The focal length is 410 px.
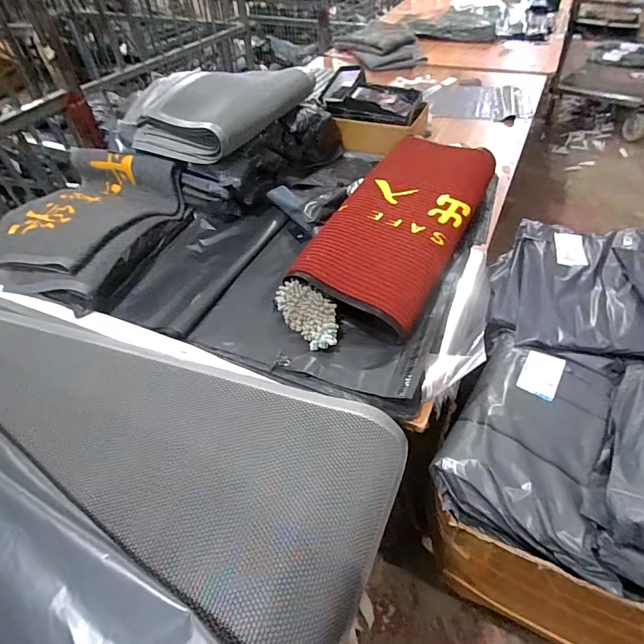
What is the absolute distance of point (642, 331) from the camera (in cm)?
90.0

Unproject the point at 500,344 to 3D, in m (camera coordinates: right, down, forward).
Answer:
(0.438, 0.055, 1.016)

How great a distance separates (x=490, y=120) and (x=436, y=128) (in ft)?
0.672

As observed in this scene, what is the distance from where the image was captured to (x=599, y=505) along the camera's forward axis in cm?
71.8

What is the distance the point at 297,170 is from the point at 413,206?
17.55 inches

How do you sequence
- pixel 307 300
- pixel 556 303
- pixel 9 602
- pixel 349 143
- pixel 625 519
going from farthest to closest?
pixel 349 143, pixel 556 303, pixel 307 300, pixel 625 519, pixel 9 602

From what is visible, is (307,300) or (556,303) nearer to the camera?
(307,300)

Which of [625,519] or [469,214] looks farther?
[469,214]

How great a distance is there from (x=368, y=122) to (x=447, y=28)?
1272mm

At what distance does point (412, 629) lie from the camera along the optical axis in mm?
1156

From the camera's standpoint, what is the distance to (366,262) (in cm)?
93.2

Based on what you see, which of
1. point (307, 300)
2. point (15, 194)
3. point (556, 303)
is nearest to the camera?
point (307, 300)

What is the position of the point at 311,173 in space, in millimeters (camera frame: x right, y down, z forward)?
(-34, -470, 1312)

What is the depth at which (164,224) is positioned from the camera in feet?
3.766

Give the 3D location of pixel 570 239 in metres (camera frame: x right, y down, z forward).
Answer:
(0.679, -0.225, 1.128)

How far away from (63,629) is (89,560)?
0.067 meters

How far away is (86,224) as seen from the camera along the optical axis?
1.104m

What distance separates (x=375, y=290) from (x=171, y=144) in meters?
0.727

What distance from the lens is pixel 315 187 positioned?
1.244m

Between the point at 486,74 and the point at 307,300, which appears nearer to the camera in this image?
the point at 307,300

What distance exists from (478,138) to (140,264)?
1.233m

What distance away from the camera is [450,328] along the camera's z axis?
909 millimetres

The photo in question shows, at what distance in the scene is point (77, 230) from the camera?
1082mm
